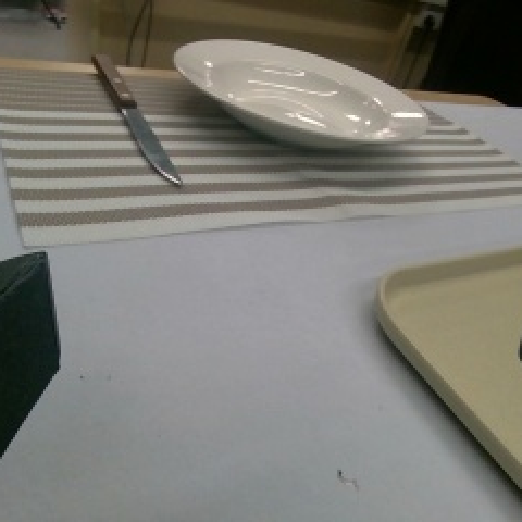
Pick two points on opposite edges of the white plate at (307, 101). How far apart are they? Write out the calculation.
Real size ≈ 19.6 cm
Edge pixels: (176, 67), (425, 129)
Size in the image = √((425 − 176)² + (129 − 67)²) = 257 px
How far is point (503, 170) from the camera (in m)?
0.438
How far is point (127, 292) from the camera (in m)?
0.203
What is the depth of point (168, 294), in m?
0.207
